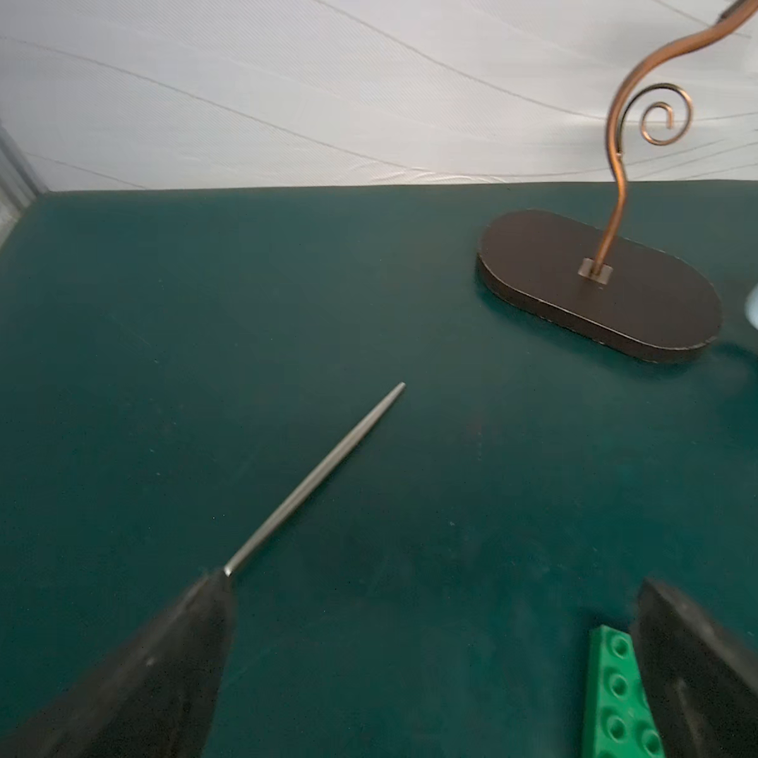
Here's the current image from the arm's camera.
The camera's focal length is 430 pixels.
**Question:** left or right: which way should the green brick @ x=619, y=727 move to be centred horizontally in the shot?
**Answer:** left

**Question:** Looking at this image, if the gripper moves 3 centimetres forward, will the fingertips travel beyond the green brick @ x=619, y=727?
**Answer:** No.

